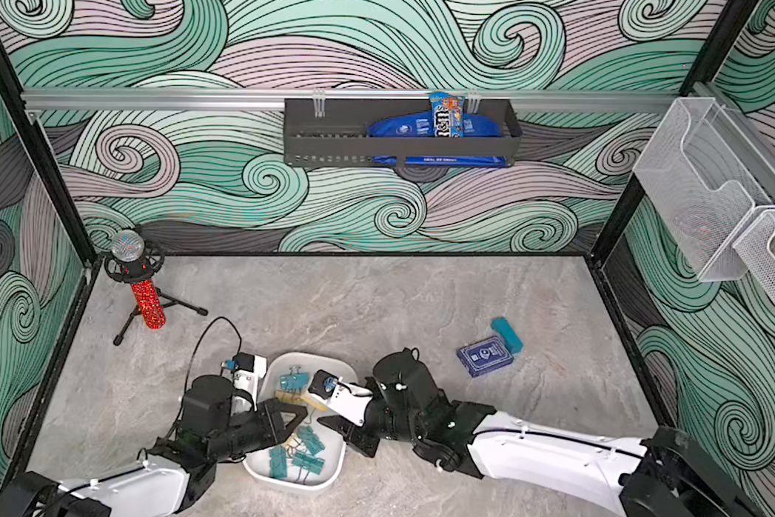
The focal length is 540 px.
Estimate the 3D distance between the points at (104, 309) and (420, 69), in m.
0.78
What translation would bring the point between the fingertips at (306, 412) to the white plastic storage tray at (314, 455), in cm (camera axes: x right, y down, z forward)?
1.3, 8.4, 5.2
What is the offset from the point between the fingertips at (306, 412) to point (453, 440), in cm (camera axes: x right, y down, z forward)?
17.7, -2.0, -24.2
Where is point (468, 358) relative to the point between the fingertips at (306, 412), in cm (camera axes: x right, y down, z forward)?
30.9, -6.8, 17.1
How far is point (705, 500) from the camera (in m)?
0.48
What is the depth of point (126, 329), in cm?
107.4
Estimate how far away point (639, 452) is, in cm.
48.3
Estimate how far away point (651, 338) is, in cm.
109.3
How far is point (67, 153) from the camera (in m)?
1.08
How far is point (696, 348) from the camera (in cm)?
97.0
